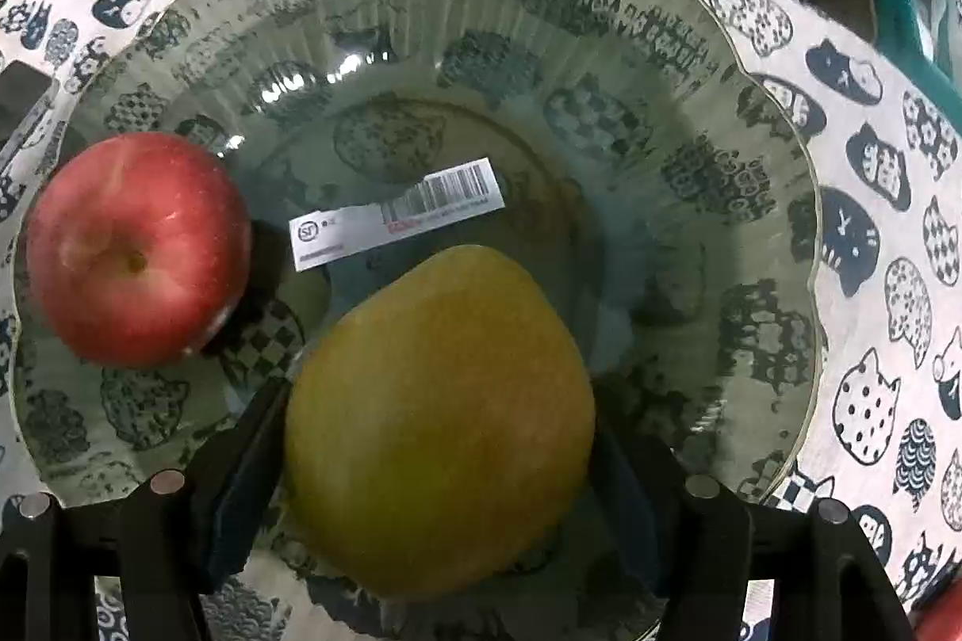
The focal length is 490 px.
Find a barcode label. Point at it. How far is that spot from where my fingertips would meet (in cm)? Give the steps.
Where the fingertips would meet: pixel (437, 399), depth ≈ 12.9 cm
Barcode label: pixel (461, 192), depth ≈ 16.2 cm
Ahead = object depth - fingertip depth = 16.2 - 12.9 = 3.3 cm
Right of the fingertips ≈ 0.8 cm
Down from the fingertips ≈ -6.0 cm
Distance = √(ahead² + right² + down²) = √(3.3² + 0.8² + (-6.0)²) = 6.9 cm
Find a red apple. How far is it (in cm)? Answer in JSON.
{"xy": [139, 235], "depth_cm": 11.3}
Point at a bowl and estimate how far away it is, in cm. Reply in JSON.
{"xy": [377, 53], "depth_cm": 18.9}
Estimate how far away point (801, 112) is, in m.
0.142
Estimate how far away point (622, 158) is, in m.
0.151
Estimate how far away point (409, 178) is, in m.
0.168
